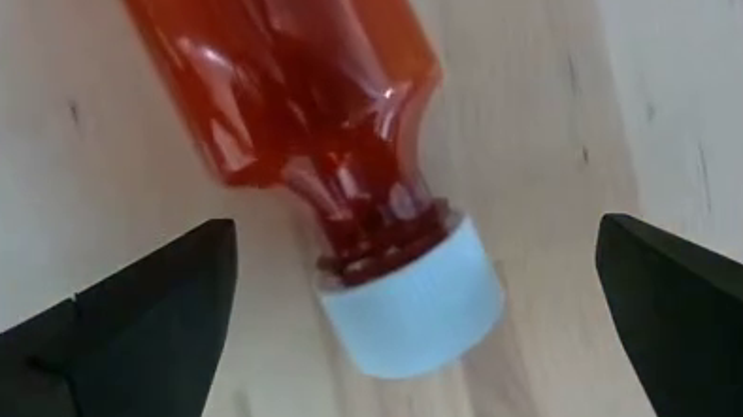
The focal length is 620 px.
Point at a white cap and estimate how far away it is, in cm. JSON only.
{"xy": [419, 314], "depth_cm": 10.3}
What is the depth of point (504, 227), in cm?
12.7
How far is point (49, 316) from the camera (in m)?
0.069
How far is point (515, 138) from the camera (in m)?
0.126
